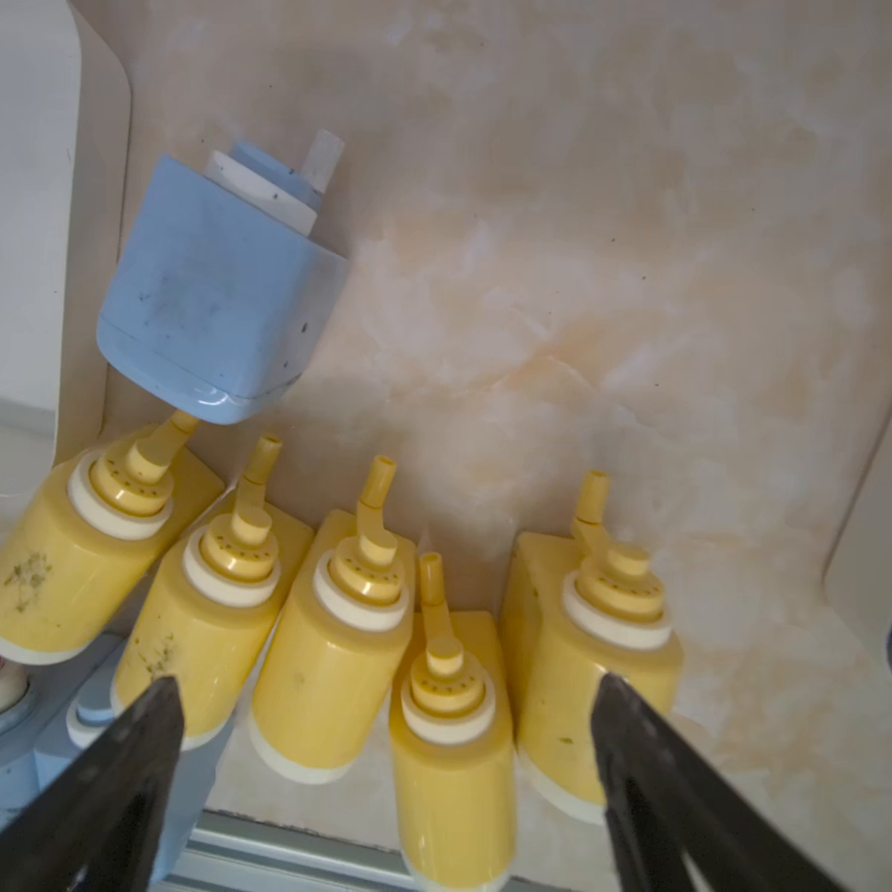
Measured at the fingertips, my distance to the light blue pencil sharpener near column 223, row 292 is 11.4 cm.
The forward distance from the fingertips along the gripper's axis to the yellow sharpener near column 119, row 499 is 8.0 cm.
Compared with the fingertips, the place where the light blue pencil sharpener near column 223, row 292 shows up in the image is higher.
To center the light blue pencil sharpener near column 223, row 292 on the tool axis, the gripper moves 5.0 cm to the left and 5.6 cm up.
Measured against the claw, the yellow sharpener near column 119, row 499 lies left.
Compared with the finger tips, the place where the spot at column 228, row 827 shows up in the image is lower.
